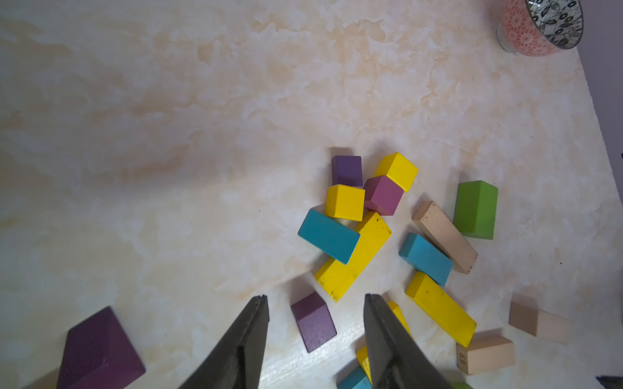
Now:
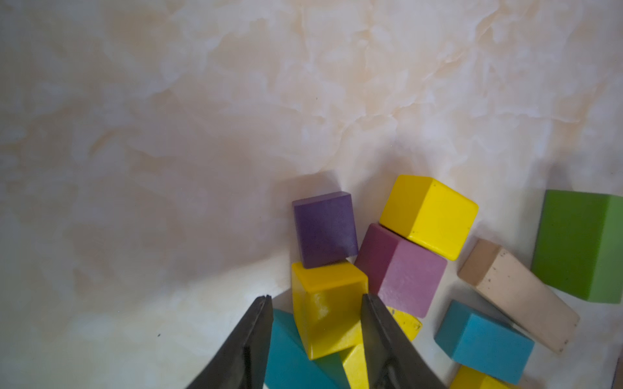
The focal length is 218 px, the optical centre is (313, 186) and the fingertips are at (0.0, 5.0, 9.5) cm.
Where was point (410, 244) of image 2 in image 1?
[386, 178]
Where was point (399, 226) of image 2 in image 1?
[382, 172]
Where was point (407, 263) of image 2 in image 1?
[384, 187]
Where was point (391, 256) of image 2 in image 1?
[377, 182]
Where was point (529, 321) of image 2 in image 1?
[449, 248]
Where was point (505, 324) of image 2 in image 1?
[436, 246]
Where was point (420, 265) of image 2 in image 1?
[390, 189]
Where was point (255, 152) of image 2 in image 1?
[317, 131]
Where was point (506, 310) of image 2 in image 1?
[437, 238]
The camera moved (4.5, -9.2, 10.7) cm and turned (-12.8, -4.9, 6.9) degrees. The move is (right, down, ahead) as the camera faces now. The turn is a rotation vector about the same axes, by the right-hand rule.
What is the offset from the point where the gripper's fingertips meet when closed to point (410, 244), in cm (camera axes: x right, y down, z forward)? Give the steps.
Same point in image 1: (386, 178)
Lens distortion: small
Without the rotation = (386, 178) rotated by (12.8, 4.9, -6.9) degrees = (406, 116)
Parallax in y = 116 − 244 = -128 px
Pixels from centre = 116 − 186 = -70 px
Depth = (focal length × move down − pixels from centre × move ahead) ÷ parallax = (218 × (-9.2) − (-70) × 10.7) ÷ (-128) = (-2005.6 − (-749)) ÷ (-128) = -1256.6 ÷ (-128) = 9.8 cm
Right of the camera = (x − centre x) × depth ÷ focal length = (410 − 313) × 9.8 ÷ 218 = 4.4 cm
Down from the camera = (y − centre y) × depth ÷ focal length = (244 − 186) × 9.8 ÷ 218 = 2.6 cm
From the fingertips = (right, down, depth) − fingertips = (4.4, 2.6, 9.8) − (0.0, 5.0, 9.5) = (4.4, -2.4, 0.3) cm
Would closing now pinch that exact spot? no
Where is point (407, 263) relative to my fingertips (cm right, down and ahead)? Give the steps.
Same point in image 1: (384, 187)
Lens distortion: small
Without the rotation = (384, 187) rotated by (12.8, 4.9, -6.9) degrees = (404, 126)
Parallax in y = 126 − 263 = -137 px
Pixels from centre = 126 − 186 = -60 px
Depth = (focal length × move down − pixels from centre × move ahead) ÷ parallax = (218 × (-9.2) − (-60) × 10.7) ÷ (-137) = (-2005.6 − (-642)) ÷ (-137) = -1363.6 ÷ (-137) = 10.0 cm
Right of the camera ≈ 4.3 cm
Down from the camera ≈ 3.3 cm
From the fingertips = (right, down, depth) − fingertips = (4.3, 3.3, 10.0) − (0.0, 5.0, 9.5) = (4.3, -1.7, 0.5) cm
Would closing now pinch that exact spot? maybe
